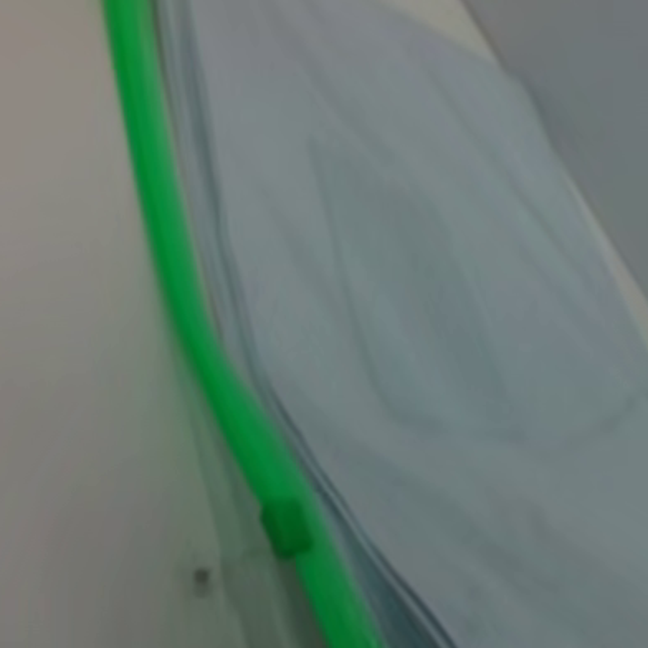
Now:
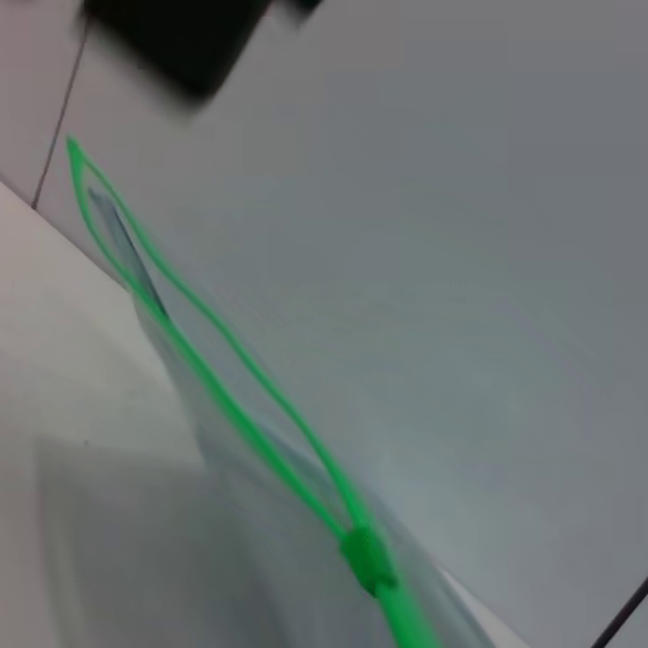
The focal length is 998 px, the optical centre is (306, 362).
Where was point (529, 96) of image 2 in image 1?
out of view
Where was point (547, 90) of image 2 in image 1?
out of view
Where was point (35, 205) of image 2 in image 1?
out of view
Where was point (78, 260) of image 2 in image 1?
out of view
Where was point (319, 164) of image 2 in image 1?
out of view
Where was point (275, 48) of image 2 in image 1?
out of view
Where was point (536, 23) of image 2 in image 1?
out of view
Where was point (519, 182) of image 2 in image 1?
out of view
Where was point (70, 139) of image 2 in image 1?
out of view
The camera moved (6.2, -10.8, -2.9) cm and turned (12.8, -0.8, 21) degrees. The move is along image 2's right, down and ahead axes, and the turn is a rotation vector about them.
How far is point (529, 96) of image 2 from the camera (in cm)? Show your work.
In image 1: out of view, so can't triangulate
Depth ~ 42.2 cm
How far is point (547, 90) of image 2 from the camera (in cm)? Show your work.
In image 1: out of view, so can't triangulate
Depth ~ 41.7 cm
